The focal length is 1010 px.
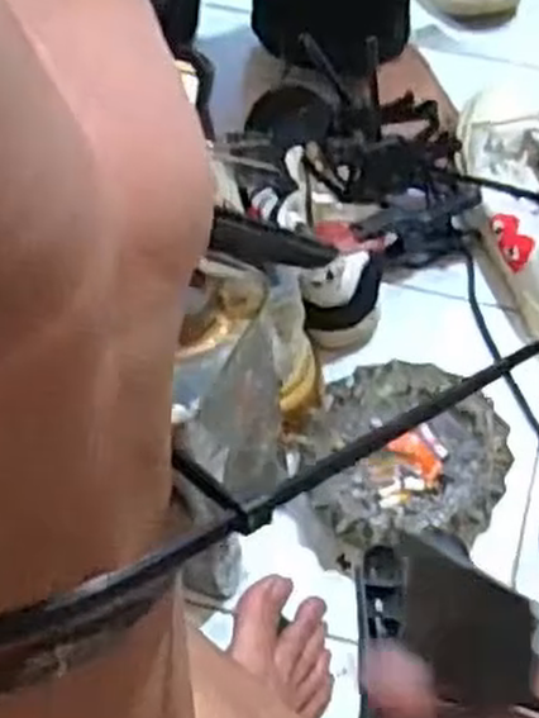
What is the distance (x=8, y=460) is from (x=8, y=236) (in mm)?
31

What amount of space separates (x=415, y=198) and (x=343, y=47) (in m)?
0.135

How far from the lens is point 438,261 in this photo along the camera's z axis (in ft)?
2.701

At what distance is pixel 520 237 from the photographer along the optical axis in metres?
0.776

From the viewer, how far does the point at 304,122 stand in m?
0.857

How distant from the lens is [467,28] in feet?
3.276

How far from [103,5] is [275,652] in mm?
540

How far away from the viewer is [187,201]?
0.116m

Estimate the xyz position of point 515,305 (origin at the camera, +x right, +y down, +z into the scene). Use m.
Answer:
(0.198, -0.043, 0.800)

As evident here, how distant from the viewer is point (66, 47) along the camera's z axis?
106mm

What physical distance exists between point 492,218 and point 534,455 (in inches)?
7.99

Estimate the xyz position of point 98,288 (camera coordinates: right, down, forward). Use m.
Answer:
(-0.016, -0.007, 0.100)

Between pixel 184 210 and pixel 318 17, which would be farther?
pixel 318 17

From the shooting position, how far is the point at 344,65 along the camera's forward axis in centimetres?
84.5

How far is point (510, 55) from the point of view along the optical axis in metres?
0.987

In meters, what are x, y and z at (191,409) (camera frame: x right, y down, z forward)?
(-0.037, 0.025, 0.501)

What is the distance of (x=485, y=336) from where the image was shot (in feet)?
2.583

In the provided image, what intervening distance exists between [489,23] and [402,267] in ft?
1.093

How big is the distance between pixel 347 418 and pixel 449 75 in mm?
418
